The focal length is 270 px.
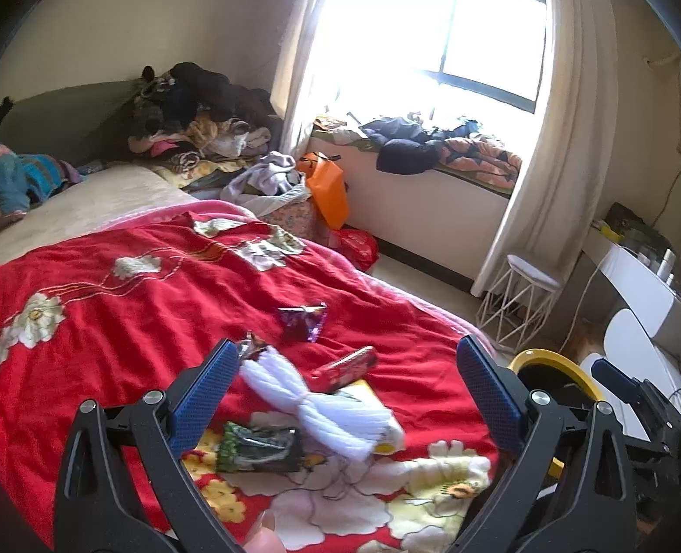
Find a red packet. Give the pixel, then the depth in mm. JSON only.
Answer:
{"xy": [344, 370], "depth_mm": 284}

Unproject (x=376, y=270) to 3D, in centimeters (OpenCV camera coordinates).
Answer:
(21.8, -3.8, 161.3)

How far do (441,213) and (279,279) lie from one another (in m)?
1.318

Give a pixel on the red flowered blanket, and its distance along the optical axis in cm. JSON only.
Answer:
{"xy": [126, 297], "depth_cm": 31.2}

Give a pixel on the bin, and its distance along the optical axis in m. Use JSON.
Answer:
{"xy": [545, 362], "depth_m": 0.375}

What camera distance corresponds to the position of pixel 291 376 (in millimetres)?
251

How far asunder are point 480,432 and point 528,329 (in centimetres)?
126.0

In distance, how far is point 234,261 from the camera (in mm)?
444

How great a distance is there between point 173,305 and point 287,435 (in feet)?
0.787

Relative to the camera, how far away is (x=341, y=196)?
1.584 metres

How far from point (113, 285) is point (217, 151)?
4.608 feet

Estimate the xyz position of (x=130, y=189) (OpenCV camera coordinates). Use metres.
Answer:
(-0.867, -0.351, 0.809)

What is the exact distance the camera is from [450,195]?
141.8 centimetres

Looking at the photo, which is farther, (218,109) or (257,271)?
(218,109)

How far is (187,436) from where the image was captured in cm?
6.4

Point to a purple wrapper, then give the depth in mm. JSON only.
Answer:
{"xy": [305, 323], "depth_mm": 343}

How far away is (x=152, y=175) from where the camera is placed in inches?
38.61

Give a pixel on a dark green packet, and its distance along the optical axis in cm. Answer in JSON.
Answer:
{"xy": [259, 447], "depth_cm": 19.0}

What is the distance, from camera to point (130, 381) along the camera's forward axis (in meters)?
0.204

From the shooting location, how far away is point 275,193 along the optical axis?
139.6cm

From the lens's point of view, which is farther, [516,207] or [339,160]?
[339,160]

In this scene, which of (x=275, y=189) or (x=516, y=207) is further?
(x=275, y=189)

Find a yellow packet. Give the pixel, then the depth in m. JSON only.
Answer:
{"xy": [370, 395], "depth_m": 0.260}
